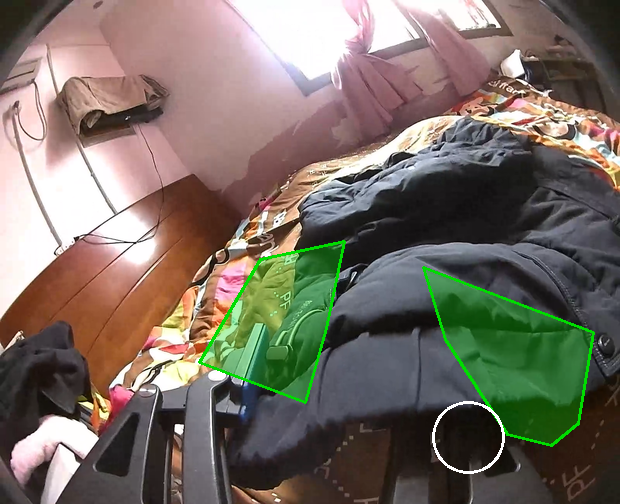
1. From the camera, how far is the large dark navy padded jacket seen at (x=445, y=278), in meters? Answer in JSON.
{"value_m": 0.084}
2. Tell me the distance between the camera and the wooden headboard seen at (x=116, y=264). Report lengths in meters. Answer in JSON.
{"value_m": 0.686}
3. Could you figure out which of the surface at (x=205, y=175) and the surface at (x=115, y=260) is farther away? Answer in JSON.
{"value": "surface at (x=205, y=175)"}
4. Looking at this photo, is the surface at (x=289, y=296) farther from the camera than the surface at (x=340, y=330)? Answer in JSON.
{"value": true}
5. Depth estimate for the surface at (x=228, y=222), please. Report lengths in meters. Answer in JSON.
{"value_m": 1.436}
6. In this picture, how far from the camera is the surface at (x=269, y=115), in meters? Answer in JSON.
{"value_m": 1.199}
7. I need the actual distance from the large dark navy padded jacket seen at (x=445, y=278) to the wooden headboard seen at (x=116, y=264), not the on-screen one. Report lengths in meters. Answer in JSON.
{"value_m": 0.975}
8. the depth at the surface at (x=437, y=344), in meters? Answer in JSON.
{"value_m": 0.069}
